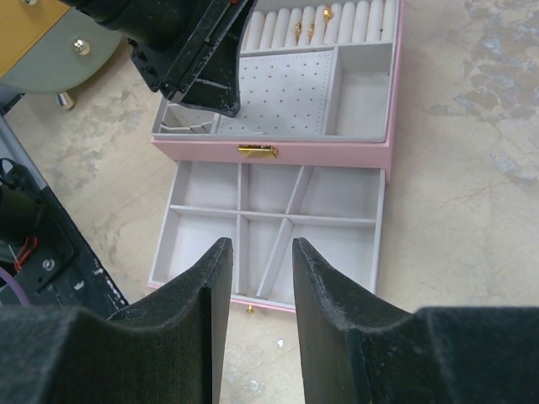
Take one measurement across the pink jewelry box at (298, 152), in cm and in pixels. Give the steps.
Real span: about 22.7 cm
Edges: (152, 141), (391, 159)
Apparent span = sqrt((391 - 152)^2 + (159 - 141)^2) = 240 px
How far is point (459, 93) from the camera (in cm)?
36.3
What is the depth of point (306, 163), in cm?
33.9
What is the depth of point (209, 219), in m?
0.397
